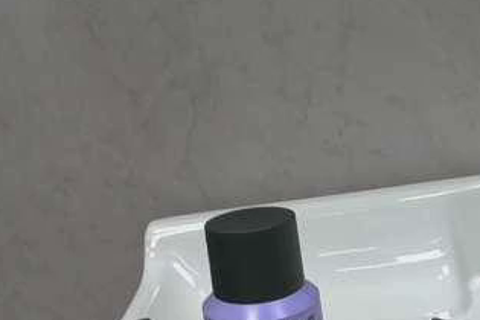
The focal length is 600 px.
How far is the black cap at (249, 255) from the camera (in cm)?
21.8
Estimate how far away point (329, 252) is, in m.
0.422
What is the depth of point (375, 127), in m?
0.445
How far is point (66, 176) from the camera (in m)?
0.469
